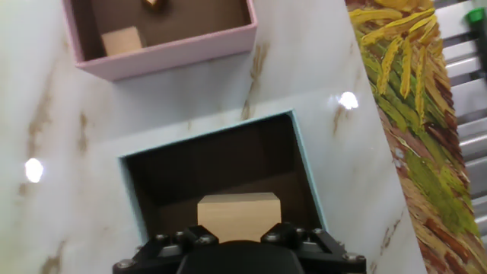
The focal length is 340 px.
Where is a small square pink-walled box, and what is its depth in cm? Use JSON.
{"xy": [183, 42], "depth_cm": 26.6}
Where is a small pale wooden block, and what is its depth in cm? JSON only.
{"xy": [122, 41], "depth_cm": 30.3}
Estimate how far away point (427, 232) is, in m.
0.345
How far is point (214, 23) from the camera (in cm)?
33.6
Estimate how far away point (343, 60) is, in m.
0.342
